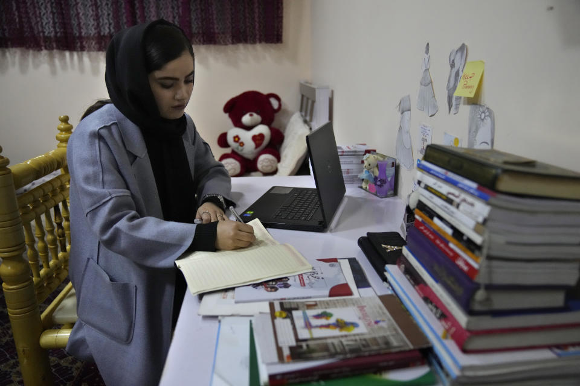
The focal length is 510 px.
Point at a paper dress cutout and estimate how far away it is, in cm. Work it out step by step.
Location: (426, 88)
Opposite edges: (427, 43), (429, 116)
Apparent size = sqrt((429 - 427)**2 + (116 - 43)**2) = 73 px
Real size ~ 18.0 cm
Depth = focal length * real size / apparent size = 510 * 18.0 / 73 = 125.8 cm
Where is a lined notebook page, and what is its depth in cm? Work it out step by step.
Location: (241, 263)
Opposite edges: (183, 274), (303, 256)
Apparent size = sqrt((303 - 183)**2 + (274 - 256)**2) = 121 px
Real size ~ 23.1 cm
Depth = focal length * real size / apparent size = 510 * 23.1 / 121 = 97.4 cm
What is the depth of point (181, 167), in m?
1.313
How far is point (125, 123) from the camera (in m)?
1.151
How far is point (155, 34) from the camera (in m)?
1.133
